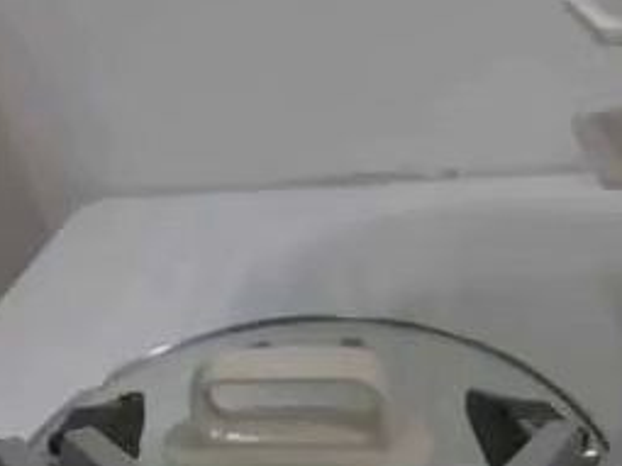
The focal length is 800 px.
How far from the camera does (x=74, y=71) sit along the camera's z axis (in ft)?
2.21

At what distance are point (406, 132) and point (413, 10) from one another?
102 mm

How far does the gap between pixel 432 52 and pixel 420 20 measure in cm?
2.8

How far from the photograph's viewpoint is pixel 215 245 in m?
0.61

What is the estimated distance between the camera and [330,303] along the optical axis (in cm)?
51.9

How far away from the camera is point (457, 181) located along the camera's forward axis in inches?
26.96

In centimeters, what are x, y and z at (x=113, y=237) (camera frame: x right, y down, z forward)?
(-16.0, 0.4, 63.9)

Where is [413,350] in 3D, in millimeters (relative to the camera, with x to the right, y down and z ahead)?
(57, 66, 457)

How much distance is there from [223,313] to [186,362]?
61 mm

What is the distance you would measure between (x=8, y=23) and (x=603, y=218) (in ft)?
1.65

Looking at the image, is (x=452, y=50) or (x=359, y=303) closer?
(x=359, y=303)

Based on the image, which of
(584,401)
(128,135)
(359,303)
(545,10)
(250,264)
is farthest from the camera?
(128,135)

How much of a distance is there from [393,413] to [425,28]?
0.39 m

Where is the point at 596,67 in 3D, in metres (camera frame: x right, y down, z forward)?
(0.228, -0.133, 0.653)

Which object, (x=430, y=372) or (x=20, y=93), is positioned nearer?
(x=430, y=372)

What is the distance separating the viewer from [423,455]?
0.34 metres

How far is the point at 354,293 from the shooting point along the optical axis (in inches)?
20.87

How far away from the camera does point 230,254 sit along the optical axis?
594 millimetres

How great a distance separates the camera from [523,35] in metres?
0.65

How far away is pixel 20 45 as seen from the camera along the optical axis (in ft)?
2.19

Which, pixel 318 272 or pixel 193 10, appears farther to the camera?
pixel 193 10

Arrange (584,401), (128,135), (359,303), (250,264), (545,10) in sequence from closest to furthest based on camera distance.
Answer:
1. (584,401)
2. (359,303)
3. (250,264)
4. (545,10)
5. (128,135)

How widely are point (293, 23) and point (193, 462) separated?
0.41 metres
